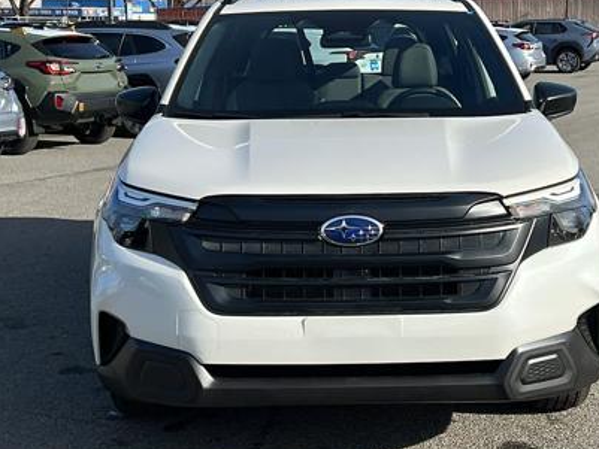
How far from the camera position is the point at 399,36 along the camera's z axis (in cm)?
499

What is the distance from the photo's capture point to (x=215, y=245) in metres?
3.31

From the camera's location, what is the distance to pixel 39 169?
38.1 ft

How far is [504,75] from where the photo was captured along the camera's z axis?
4652 millimetres

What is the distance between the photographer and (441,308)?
10.6 feet

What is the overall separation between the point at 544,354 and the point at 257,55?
2248 millimetres

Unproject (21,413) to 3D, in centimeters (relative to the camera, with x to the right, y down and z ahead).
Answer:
(-119, 82, 426)

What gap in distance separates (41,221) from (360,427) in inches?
198

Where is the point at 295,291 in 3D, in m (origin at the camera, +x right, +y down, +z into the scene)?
(-0.01, 0.23, 3.28)

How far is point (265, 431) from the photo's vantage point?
400 cm

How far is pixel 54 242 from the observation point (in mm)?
7521

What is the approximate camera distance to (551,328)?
3298mm

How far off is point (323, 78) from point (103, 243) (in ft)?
5.37

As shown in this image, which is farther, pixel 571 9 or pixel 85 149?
pixel 571 9

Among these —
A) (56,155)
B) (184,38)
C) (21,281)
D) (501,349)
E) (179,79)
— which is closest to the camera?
(501,349)

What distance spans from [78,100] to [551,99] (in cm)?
910

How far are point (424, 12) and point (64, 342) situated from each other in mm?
2564

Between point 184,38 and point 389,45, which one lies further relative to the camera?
point 184,38

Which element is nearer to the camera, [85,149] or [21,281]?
[21,281]

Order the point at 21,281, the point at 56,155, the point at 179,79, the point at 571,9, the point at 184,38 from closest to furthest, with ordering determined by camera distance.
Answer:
the point at 179,79, the point at 21,281, the point at 56,155, the point at 184,38, the point at 571,9

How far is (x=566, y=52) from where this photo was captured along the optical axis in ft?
102

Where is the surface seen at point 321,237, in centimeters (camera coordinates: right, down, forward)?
(7, 4, 323)

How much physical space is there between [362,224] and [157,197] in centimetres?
75
